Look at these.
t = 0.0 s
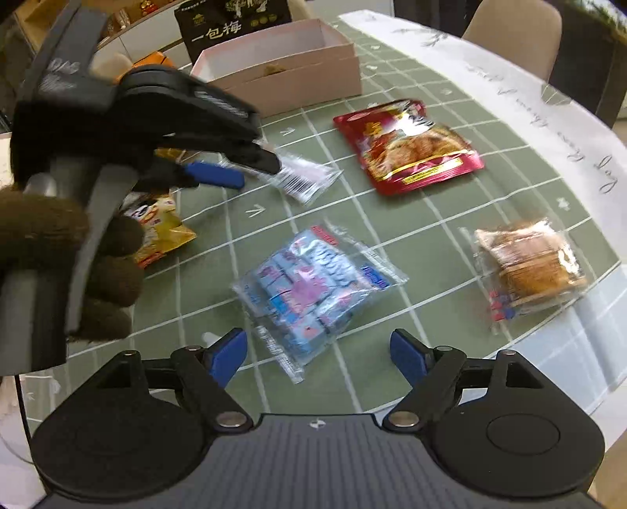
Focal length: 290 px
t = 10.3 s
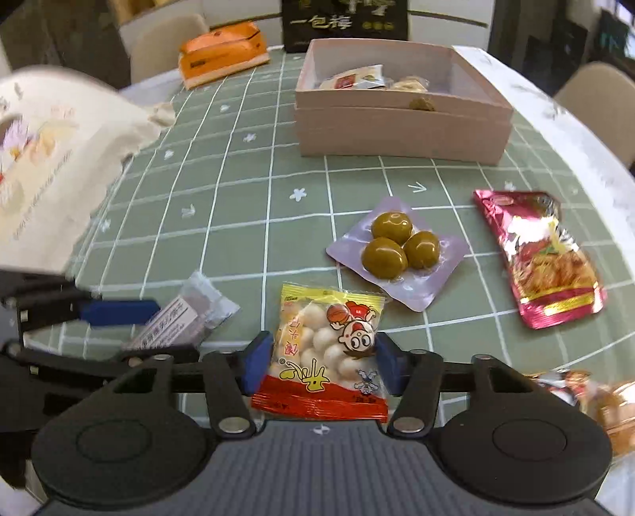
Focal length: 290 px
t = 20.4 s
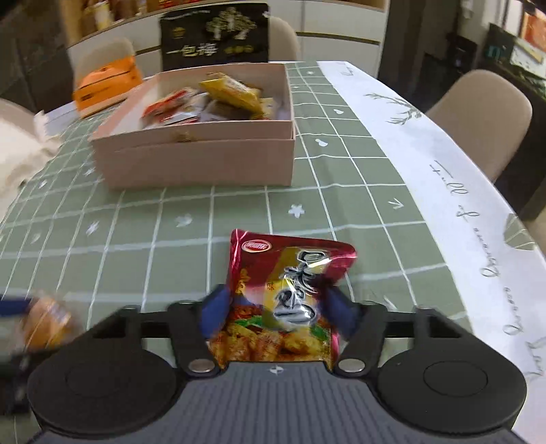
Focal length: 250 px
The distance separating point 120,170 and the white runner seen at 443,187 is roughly 344 millimetres.
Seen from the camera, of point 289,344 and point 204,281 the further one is point 204,281.
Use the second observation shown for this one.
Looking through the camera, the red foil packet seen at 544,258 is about 172 millimetres away.
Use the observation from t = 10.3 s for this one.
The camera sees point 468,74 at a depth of 268 millimetres.
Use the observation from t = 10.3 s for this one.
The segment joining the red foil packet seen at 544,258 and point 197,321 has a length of 243 millimetres.
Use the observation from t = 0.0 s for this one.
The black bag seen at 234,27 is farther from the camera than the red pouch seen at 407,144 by 222 millimetres.
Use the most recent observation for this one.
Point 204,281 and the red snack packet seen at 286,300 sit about 73 millimetres from each other.
